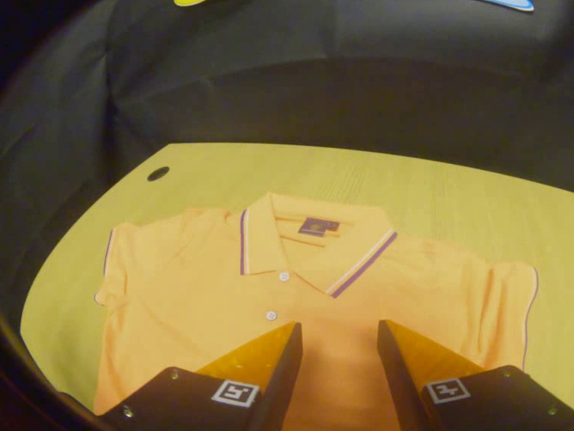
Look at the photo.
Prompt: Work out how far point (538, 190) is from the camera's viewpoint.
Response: 26.5 centimeters

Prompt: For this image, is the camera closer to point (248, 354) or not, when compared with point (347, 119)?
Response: yes

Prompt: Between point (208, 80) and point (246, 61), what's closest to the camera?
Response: point (246, 61)

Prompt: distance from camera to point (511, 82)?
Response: 20.4 centimeters

